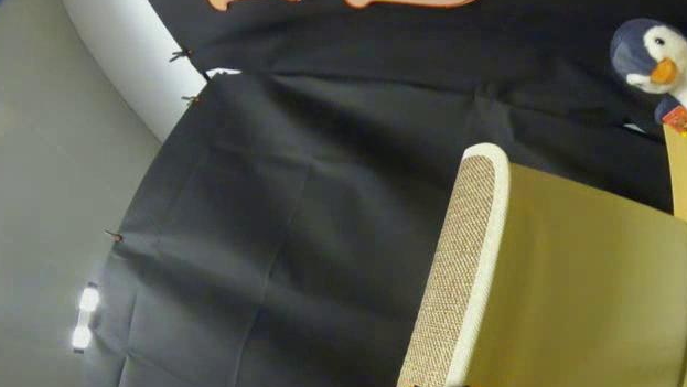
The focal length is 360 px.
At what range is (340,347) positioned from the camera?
76.3 centimetres

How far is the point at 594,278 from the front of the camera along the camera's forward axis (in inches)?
5.84

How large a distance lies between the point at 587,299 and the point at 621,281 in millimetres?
28

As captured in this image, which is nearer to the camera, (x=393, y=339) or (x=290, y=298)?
(x=393, y=339)

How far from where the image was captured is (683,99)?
0.276 meters

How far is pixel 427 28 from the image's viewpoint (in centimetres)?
74.2

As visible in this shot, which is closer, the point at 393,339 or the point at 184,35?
the point at 393,339

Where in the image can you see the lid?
[463,269]

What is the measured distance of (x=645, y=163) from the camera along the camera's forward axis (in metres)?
0.662

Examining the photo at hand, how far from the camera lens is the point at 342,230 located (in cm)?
89.7

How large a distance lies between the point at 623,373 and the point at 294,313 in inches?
30.95

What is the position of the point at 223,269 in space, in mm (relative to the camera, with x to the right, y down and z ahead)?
(-339, 223, 941)

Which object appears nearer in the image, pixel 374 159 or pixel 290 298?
pixel 290 298

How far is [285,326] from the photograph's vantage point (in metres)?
0.820

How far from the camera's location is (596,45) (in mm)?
557

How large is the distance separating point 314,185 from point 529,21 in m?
0.694

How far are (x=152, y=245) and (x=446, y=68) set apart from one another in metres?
1.045

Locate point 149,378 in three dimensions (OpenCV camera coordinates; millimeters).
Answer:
(-637, 580, 841)
